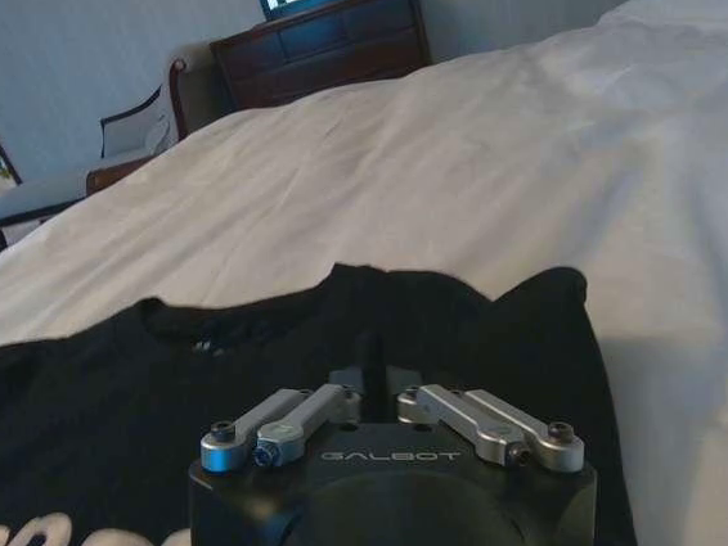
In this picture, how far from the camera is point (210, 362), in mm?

325 mm.

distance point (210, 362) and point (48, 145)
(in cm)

416.7 cm.

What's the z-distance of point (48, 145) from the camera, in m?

3.671 m.

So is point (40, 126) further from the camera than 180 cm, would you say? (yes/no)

Yes.

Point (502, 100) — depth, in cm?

72.8 cm.

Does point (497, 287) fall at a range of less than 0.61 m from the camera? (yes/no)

Yes.

